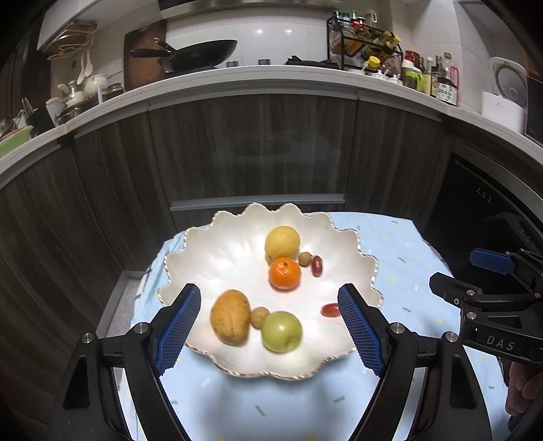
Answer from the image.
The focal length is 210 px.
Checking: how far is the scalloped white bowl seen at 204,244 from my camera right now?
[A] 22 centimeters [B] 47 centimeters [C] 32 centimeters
C
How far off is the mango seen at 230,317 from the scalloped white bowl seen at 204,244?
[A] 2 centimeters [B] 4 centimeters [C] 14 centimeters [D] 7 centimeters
C
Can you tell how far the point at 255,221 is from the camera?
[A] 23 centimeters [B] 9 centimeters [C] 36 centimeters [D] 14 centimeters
C
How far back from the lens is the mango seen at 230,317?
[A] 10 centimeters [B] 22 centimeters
B
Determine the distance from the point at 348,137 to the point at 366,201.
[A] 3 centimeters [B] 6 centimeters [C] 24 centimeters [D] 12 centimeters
C
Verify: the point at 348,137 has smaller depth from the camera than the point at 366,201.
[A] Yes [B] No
A
